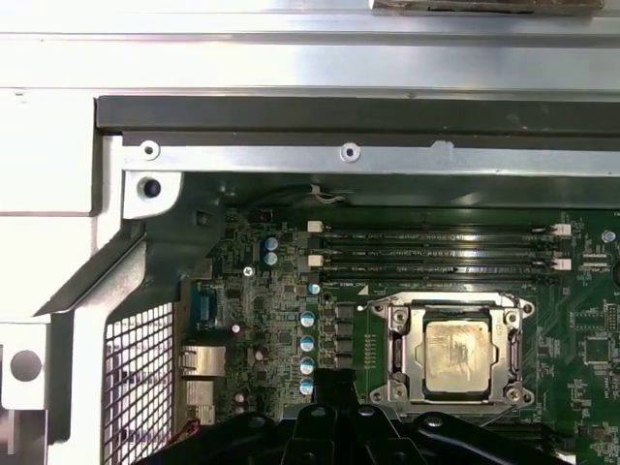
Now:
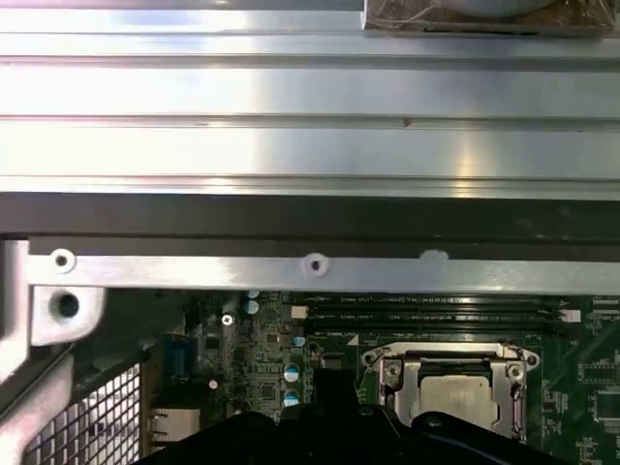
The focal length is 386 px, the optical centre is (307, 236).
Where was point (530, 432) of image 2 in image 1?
[526, 374]
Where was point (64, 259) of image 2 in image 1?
[151, 149]
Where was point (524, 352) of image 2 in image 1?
[520, 300]
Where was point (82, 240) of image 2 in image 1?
[165, 134]
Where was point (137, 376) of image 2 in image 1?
[170, 313]
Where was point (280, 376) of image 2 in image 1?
[296, 323]
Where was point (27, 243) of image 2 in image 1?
[121, 137]
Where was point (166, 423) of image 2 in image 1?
[195, 359]
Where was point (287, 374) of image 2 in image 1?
[303, 319]
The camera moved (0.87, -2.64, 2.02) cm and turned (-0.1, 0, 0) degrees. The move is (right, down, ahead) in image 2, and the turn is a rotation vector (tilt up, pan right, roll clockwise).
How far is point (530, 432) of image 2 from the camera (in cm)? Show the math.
Match in image 1: (526, 374)
Lens distortion: small
Without the rotation = (526, 374) rotated by (0.1, 0, 0) degrees = (526, 373)
Parallax in y = 373 − 432 = -59 px
Pixels from centre = 373 − 236 = 137 px
Depth = (focal length × move down − pixels from centre × move ahead) ÷ parallax = (386 × (-2.64) − 137 × 2.02) ÷ (-59) = (-1019.04 − 276.74) ÷ (-59) = -1295.78 ÷ (-59) = 22.0 cm
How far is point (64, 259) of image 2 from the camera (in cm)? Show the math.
Match in image 1: (151, 149)
Lens distortion: small
Without the rotation = (151, 149) rotated by (0.1, 0, 0) degrees = (151, 148)
Parallax in y = 148 − 259 = -111 px
Pixels from centre = 148 − 236 = -88 px
Depth = (focal length × move down − pixels from centre × move ahead) ÷ parallax = (386 × (-2.64) − (-88) × 2.02) ÷ (-111) = (-1019.04 − (-177.76)) ÷ (-111) = -841.28 ÷ (-111) = 7.6 cm
